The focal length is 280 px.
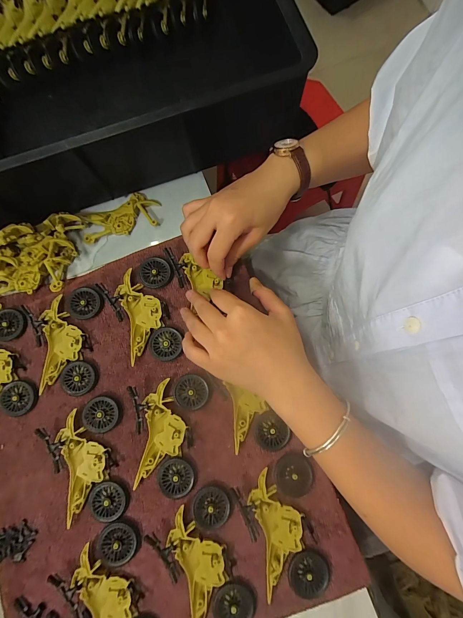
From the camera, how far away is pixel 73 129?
0.375 metres

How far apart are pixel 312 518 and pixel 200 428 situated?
0.138 metres

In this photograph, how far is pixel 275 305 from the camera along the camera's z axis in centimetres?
27.5

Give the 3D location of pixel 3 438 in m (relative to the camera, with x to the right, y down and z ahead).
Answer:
(-0.242, 0.138, 0.298)

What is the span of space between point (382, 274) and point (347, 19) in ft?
6.057

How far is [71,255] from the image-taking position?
13.37 inches

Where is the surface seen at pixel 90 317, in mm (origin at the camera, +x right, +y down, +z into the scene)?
(-160, 9, 317)

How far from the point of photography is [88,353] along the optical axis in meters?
0.314

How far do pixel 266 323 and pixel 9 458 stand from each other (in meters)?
0.304

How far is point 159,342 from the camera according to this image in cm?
30.9

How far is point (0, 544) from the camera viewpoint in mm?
276

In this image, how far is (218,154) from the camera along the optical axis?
1.097 ft

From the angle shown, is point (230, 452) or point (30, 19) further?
point (30, 19)

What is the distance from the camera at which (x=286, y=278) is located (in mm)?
405

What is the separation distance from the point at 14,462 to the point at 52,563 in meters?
0.104

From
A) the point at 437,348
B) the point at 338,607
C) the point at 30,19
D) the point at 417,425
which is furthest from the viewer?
the point at 30,19

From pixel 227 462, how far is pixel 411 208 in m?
0.275

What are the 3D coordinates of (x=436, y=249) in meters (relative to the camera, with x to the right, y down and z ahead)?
(0.126, -0.036, 0.172)

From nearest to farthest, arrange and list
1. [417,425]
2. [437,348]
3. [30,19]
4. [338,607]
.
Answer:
[437,348] → [417,425] → [338,607] → [30,19]

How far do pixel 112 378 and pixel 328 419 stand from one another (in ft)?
0.741

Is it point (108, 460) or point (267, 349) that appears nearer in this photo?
point (267, 349)

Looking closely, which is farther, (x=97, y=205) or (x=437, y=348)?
(x=97, y=205)

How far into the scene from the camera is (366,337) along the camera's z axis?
234 millimetres
